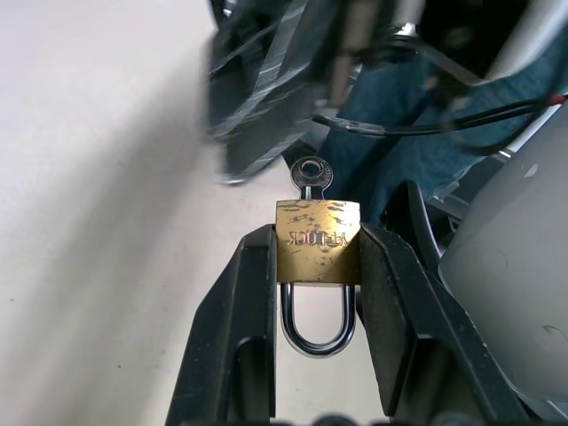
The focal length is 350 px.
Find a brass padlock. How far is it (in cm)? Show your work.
Location: (316, 230)
Edge pixels: (318, 200), (318, 283)
Size in pixels = 283 − 200 = 83 px
Actual size ≈ 2.2 cm
Distance from the camera = focal length × actual size ÷ size in pixels = 350 × 2.2 ÷ 83 = 9.3 cm
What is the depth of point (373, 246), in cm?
8.3
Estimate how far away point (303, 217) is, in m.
0.09
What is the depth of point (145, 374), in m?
0.17
